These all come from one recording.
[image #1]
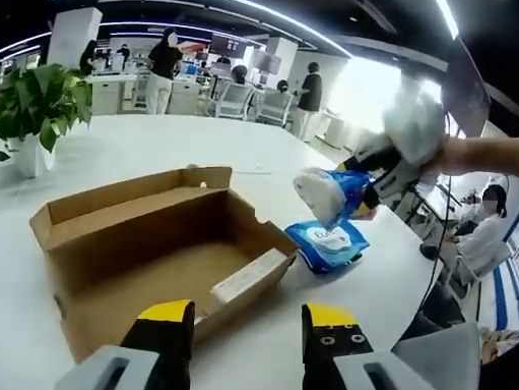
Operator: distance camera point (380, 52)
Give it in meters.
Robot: 3.344
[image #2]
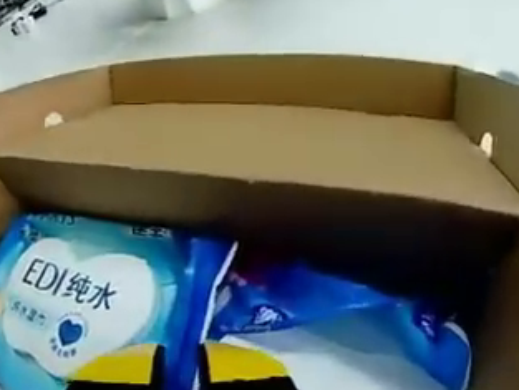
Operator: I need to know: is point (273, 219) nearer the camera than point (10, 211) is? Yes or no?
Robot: yes
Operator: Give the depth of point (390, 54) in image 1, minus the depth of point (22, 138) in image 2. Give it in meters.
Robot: 3.000
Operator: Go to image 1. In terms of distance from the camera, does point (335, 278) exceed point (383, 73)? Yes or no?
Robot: no
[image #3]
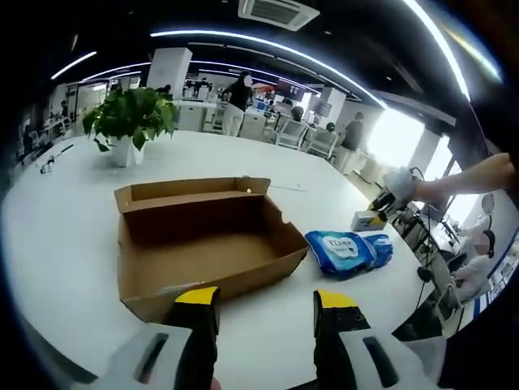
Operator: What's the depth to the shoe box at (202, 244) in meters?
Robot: 0.322
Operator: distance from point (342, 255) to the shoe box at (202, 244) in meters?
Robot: 0.304
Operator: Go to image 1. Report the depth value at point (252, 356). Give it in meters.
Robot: 0.212
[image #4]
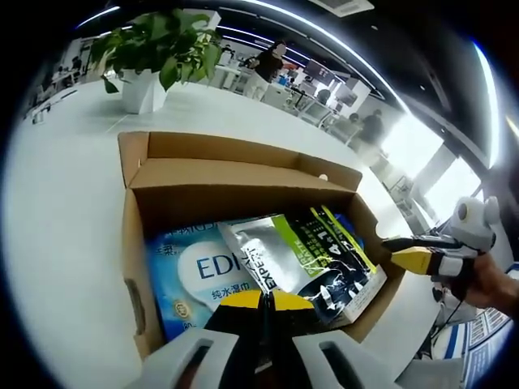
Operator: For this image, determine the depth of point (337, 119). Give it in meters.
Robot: 2.583
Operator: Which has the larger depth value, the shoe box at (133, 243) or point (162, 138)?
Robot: point (162, 138)
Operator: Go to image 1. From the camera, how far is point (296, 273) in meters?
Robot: 0.356
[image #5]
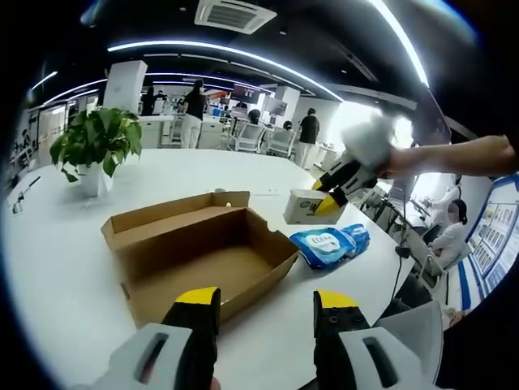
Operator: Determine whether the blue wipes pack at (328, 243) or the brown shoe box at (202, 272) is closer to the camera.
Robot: brown shoe box
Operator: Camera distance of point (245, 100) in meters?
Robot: 2.775
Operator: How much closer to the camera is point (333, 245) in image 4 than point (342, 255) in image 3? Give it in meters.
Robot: 0.181
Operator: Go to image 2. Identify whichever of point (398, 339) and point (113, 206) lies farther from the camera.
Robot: point (113, 206)
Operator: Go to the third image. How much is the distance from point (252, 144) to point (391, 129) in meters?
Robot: 4.463
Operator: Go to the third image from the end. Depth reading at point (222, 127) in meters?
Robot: 2.584
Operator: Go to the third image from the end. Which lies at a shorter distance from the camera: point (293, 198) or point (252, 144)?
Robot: point (293, 198)
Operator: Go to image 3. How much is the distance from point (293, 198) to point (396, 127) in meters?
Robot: 4.660
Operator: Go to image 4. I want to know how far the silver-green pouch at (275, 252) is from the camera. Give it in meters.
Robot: 0.144
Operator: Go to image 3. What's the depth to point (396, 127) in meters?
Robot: 3.116
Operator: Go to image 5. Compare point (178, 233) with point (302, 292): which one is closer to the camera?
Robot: point (178, 233)
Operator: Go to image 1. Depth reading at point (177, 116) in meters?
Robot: 0.953
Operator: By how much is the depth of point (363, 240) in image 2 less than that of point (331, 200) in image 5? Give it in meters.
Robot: 0.159
